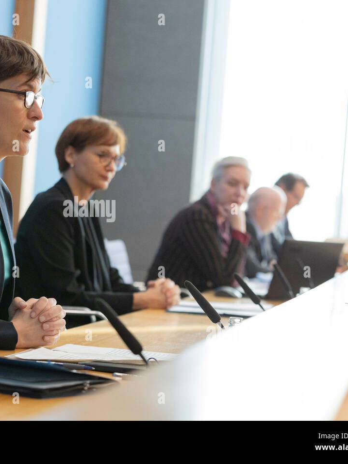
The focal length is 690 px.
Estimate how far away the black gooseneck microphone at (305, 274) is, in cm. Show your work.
Edge pixels: (299, 257), (312, 288)
Actual span across the line of sight ~ 16.9 cm
Span in pixels = sqrt((312 - 299)**2 + (288 - 257)**2) = 34 px
Distance from the camera = focal length * actual span / span in pixels = 690 * 16.9 / 34 = 343.0 cm
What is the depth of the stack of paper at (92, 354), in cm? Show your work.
Edge pixels: (11, 354), (174, 356)
Actual span across the line of sight ~ 37.2 cm
Span in pixels = sqrt((174 - 11)**2 + (356 - 354)**2) = 163 px
Distance from the camera = focal length * actual span / span in pixels = 690 * 37.2 / 163 = 157.5 cm
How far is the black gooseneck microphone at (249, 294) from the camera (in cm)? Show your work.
Edge pixels: (233, 275), (264, 309)
Actual span across the line of sight ~ 13.8 cm
Span in pixels = sqrt((264 - 233)**2 + (309 - 275)**2) = 46 px
Distance from the camera = focal length * actual span / span in pixels = 690 * 13.8 / 46 = 207.0 cm
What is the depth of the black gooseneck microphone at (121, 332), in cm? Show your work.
Edge pixels: (97, 299), (148, 363)
Actual span across the line of sight ~ 14.4 cm
Span in pixels = sqrt((148 - 97)**2 + (363 - 299)**2) = 82 px
Distance from the camera = focal length * actual span / span in pixels = 690 * 14.4 / 82 = 121.2 cm
